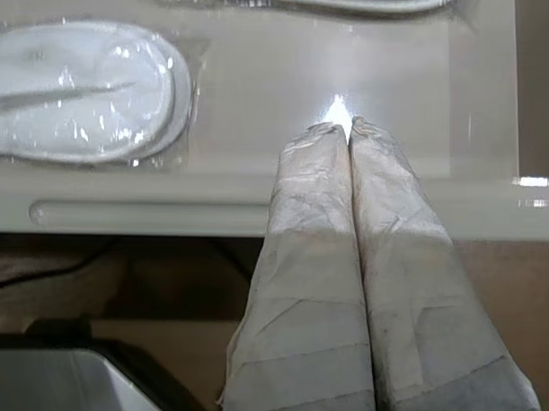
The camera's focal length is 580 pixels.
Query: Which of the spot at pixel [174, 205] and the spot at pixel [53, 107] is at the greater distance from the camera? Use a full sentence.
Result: Comparing the spot at pixel [174, 205] with the spot at pixel [53, 107], the object at greater depth is the spot at pixel [53, 107].
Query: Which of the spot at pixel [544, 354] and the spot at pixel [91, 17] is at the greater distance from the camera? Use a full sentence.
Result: Comparing the spot at pixel [544, 354] with the spot at pixel [91, 17], the object at greater depth is the spot at pixel [544, 354].
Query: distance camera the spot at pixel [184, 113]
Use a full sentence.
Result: Along the camera's viewing axis, the spot at pixel [184, 113] is 47 centimeters out.
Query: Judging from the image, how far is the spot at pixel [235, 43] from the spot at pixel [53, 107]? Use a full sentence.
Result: In the real scene, the spot at pixel [235, 43] and the spot at pixel [53, 107] are separated by 15 centimeters, point to point.
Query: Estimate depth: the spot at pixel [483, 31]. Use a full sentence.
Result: The depth of the spot at pixel [483, 31] is 47 centimeters.
